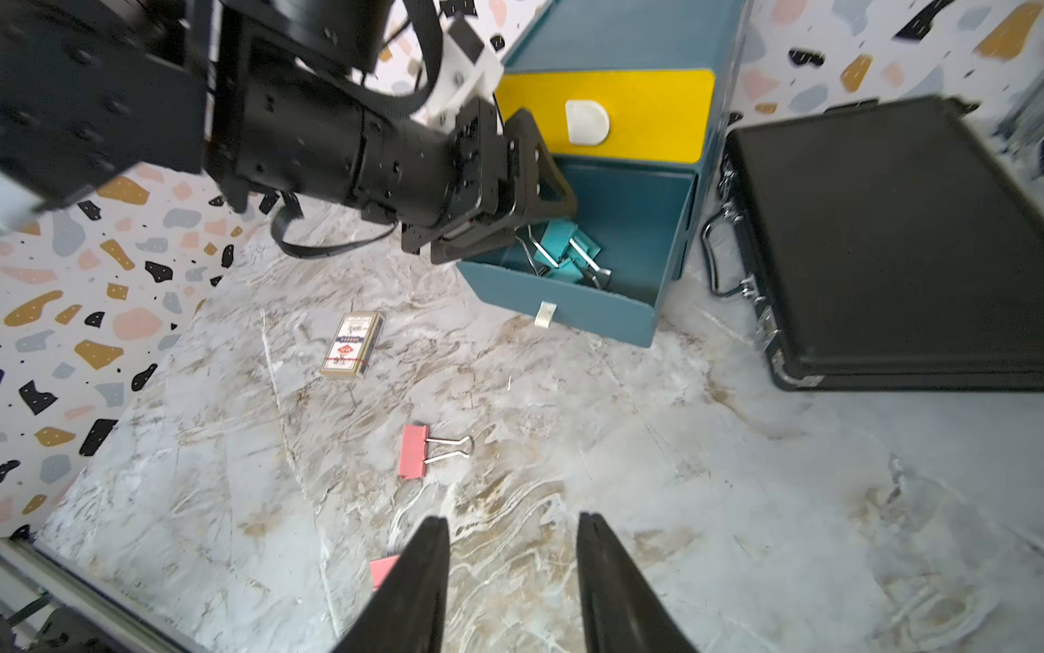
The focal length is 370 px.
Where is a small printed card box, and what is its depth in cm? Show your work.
Location: (352, 344)
Edges: (339, 377), (366, 311)
Apparent size = √((366 − 339)² + (377 − 311)²) = 71 px
Physical size ≈ 9.1 cm
Distance from the camera = focal length × physical size / apparent size = 370 × 9.1 / 71 = 47.4 cm
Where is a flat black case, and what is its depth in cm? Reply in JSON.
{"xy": [893, 236], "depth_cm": 31.7}
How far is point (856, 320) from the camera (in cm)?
29.3
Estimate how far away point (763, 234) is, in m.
0.358
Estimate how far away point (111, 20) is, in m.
0.114
